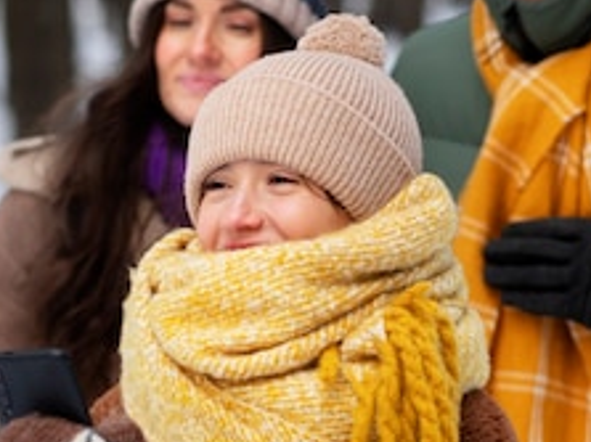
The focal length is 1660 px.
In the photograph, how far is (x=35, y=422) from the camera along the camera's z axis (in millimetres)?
1561

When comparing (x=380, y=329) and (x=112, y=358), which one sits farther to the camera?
(x=112, y=358)

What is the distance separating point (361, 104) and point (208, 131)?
179 millimetres

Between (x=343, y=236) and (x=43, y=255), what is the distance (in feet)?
3.90

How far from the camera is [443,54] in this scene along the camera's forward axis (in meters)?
2.90

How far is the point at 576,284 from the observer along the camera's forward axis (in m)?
2.45

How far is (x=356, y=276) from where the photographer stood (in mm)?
1727

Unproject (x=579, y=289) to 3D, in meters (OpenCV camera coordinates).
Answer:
(0.42, 0.10, 2.45)

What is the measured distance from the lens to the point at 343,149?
186 centimetres

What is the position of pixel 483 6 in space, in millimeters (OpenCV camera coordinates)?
(324, -369, 2877)

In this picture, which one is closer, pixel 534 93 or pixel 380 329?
pixel 380 329

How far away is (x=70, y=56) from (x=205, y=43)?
11880mm

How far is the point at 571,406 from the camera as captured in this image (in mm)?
2572

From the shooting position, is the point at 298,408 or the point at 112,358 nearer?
the point at 298,408

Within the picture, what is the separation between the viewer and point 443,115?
2838 mm

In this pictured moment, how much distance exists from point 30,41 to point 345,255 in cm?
1124

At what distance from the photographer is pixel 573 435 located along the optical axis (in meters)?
2.56

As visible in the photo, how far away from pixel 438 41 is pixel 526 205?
433 mm

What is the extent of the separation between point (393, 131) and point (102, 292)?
932 millimetres

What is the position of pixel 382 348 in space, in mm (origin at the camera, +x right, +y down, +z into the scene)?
(89, 130, 1688)

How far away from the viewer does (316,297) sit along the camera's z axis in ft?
5.54
